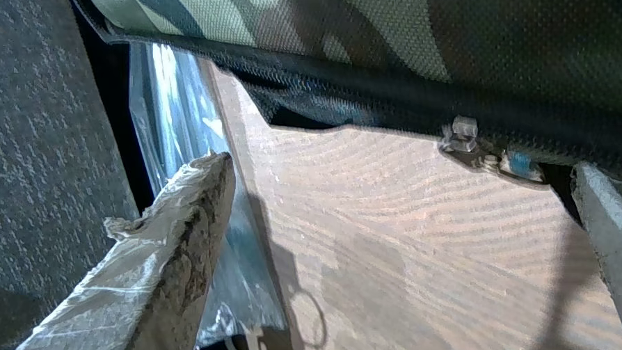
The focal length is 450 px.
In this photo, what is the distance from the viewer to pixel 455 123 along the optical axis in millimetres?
101

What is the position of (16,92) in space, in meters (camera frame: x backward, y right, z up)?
(-0.510, -0.303, 0.084)

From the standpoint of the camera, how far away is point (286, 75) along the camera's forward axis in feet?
0.45

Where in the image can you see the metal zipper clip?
(476, 149)

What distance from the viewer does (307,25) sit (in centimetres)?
12.3

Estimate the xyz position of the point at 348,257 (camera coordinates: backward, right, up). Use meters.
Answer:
(-0.444, 0.038, -0.083)

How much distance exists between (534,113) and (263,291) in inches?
21.60

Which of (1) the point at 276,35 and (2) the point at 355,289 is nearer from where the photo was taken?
(1) the point at 276,35

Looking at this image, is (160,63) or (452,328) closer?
(452,328)

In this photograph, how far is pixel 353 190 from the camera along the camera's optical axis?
405 mm

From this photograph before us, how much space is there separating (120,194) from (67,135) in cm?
9.1

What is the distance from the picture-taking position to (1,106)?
50.5 centimetres

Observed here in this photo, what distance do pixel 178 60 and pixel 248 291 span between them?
296 mm

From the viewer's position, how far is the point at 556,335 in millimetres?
277

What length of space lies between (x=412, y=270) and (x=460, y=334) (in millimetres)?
65

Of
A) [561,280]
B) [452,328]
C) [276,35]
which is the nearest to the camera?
[276,35]

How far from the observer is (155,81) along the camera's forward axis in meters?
0.54

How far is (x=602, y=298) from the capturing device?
244 mm
